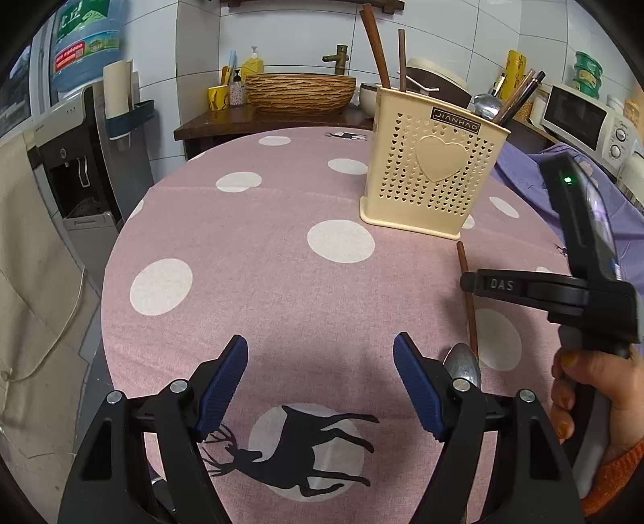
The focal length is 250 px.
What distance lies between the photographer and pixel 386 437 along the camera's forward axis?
13.0 centimetres

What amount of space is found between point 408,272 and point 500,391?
14.5cm

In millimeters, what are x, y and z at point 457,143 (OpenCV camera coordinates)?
(132, -124, 191)

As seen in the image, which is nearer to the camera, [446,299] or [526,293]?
[526,293]

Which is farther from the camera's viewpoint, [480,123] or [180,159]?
[180,159]

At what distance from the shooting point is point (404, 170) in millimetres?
231

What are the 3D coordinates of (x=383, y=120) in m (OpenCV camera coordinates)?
(0.057, -0.139, 0.193)

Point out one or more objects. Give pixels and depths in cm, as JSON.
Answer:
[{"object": "round table", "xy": [242, 282], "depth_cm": 20.8}, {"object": "metal spoon", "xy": [463, 365], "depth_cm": 14.5}, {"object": "holder", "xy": [433, 177], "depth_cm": 22.6}]

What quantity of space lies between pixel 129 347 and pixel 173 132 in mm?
734

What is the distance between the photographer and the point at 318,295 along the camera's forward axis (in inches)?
8.09

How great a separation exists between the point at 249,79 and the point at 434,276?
782mm

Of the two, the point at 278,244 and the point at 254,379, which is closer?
the point at 254,379

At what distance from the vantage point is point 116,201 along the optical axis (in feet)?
1.817

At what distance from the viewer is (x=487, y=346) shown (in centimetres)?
17.8

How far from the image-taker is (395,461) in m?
0.118

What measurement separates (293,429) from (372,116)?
2.740 ft

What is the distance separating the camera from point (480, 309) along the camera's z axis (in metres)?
0.206

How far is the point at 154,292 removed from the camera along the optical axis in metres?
0.190
